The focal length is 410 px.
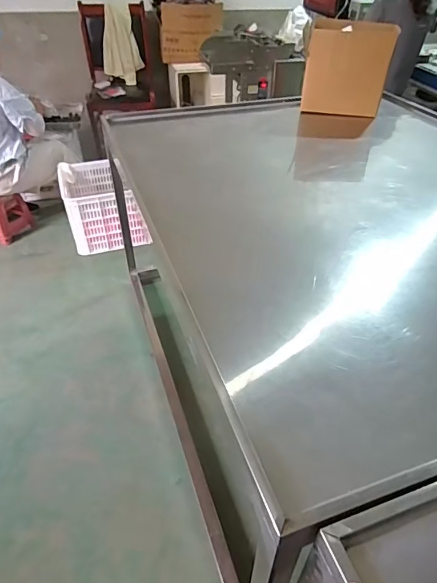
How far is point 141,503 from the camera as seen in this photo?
1.137 m

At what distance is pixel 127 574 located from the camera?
1009 millimetres

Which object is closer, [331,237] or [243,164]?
[331,237]

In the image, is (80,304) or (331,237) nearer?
(331,237)

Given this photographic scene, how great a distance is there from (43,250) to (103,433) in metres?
1.121

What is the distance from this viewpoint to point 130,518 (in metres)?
1.105

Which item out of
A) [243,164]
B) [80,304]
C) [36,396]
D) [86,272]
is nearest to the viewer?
[243,164]

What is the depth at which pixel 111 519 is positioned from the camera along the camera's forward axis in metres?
1.100

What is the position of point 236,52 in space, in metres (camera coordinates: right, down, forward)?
(0.097, -1.284, 2.263)

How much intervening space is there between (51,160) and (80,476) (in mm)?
1554

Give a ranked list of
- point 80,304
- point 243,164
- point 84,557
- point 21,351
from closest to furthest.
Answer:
1. point 84,557
2. point 243,164
3. point 21,351
4. point 80,304

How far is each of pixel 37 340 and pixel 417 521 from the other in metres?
1.477

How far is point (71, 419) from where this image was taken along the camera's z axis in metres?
1.311

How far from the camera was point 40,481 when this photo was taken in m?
1.159

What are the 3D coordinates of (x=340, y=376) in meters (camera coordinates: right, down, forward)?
(0.181, 0.127, 0.607)

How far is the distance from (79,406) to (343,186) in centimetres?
106.1

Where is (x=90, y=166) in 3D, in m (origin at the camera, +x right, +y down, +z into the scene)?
(-0.660, -0.643, 2.155)

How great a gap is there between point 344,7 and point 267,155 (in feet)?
5.400

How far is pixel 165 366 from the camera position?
4.831 ft

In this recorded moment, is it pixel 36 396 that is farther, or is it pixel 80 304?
pixel 80 304

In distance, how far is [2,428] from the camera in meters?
1.278

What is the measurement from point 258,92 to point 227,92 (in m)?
0.309

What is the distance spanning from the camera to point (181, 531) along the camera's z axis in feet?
3.488
